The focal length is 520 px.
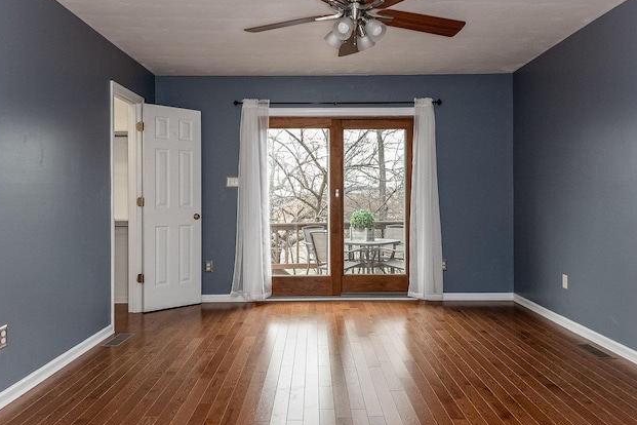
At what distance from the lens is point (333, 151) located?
585 centimetres

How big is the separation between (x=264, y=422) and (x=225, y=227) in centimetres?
338

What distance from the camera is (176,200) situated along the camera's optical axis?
546cm

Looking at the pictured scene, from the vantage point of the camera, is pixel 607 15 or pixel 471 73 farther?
pixel 471 73

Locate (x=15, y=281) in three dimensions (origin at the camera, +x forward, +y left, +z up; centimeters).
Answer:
(302, 175, -40)

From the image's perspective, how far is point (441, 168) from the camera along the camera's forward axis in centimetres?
580

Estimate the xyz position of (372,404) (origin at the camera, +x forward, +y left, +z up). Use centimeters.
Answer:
(283, -29, -104)

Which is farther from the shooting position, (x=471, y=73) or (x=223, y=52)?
(x=471, y=73)

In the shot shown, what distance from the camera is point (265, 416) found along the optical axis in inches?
105

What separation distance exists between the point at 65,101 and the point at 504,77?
444cm

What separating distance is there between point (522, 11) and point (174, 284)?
4.06 m

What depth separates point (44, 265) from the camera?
3.34m

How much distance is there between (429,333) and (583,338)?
1.21 meters

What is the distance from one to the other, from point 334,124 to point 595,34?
8.80 feet

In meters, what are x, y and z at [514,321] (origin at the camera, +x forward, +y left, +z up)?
(4.76, -1.78, -0.99)

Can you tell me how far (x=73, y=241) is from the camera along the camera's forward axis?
12.3 feet

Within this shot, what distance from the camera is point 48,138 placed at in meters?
3.40

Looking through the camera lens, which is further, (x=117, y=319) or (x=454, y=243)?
(x=454, y=243)

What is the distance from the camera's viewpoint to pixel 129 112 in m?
5.22

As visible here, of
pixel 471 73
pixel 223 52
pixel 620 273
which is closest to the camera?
pixel 620 273

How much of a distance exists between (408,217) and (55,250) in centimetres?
366

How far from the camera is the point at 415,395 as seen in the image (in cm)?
296

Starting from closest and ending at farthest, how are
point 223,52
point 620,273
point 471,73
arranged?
point 620,273 → point 223,52 → point 471,73
